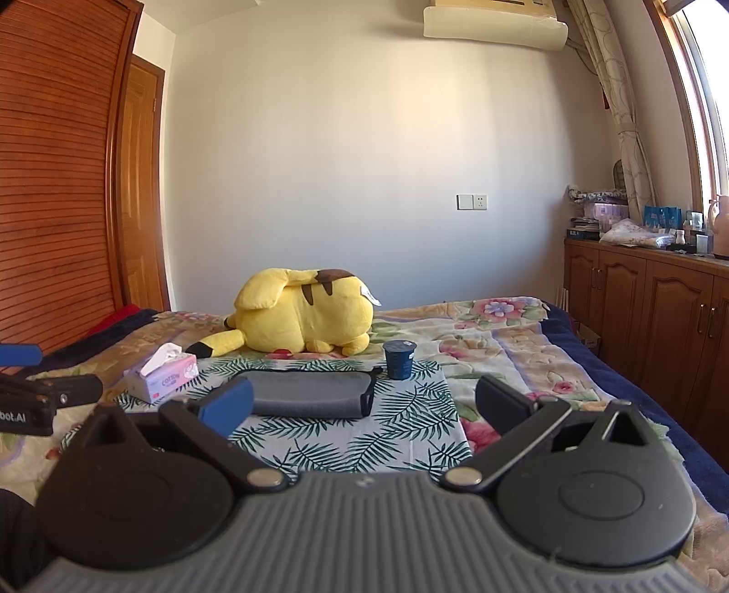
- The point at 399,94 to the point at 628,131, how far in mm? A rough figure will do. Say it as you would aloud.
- One thousand three hundred three millimetres
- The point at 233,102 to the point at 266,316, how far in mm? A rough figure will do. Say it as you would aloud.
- One thousand six hundred sixty millimetres
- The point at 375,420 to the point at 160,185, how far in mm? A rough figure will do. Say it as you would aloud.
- Two thousand one hundred forty-two millimetres
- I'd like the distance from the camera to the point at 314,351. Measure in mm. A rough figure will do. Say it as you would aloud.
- Eight hundred eighty-three millimetres
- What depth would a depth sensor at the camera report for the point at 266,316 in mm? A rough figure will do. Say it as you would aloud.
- Eight hundred fifty-seven millimetres
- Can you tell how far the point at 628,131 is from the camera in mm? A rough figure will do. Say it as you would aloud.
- One thousand one hundred ninety-one millimetres
